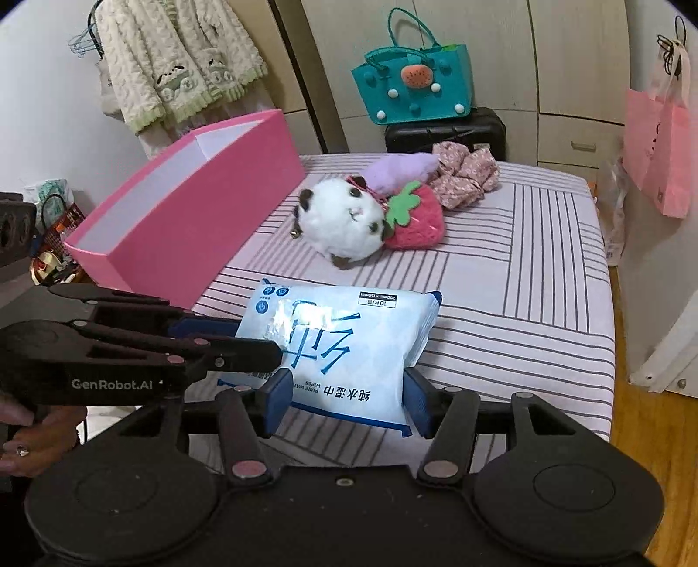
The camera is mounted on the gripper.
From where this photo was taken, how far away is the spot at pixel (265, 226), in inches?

14.7in

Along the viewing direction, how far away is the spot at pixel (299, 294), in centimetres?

16.6cm

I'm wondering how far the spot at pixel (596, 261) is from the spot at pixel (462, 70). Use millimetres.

733mm

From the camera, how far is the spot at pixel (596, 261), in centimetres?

22.0cm

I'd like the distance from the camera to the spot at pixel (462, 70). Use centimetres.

65.7cm

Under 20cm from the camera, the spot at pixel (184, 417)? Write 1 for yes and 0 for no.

1

